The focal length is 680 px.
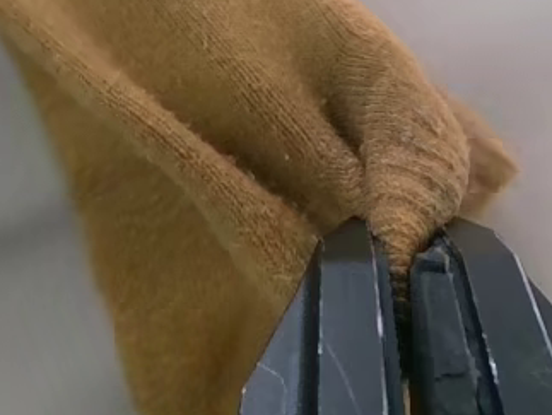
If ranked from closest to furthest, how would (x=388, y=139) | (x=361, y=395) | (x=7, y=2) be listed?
(x=361, y=395) → (x=388, y=139) → (x=7, y=2)

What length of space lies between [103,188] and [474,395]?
9.1 centimetres

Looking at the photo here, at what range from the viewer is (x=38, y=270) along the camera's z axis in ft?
0.473

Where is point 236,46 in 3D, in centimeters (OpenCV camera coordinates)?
(-0.6, -2.6, 10.9)

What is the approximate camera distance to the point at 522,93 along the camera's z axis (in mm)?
166

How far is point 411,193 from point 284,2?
4.3 centimetres

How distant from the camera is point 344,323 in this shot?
0.068 m

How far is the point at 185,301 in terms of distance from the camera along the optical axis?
0.122m

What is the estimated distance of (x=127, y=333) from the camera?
128 millimetres

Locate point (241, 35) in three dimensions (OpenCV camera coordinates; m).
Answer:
(-0.005, -0.028, 0.110)

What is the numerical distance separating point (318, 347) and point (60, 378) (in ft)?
0.278

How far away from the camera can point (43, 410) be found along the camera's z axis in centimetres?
13.3

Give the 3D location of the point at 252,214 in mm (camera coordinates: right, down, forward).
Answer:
(-3, 1, 103)

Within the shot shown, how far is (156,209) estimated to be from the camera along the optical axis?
0.415 ft

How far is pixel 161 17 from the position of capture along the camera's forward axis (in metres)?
0.115

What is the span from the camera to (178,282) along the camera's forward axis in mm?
123

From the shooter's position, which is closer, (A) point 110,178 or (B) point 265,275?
(B) point 265,275

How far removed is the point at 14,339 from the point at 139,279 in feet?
0.107

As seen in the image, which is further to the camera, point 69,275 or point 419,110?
point 69,275

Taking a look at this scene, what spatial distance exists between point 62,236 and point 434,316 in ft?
0.316

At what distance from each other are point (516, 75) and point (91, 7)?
0.105 m

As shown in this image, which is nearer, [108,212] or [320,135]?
[320,135]

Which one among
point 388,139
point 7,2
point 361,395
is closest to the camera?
point 361,395
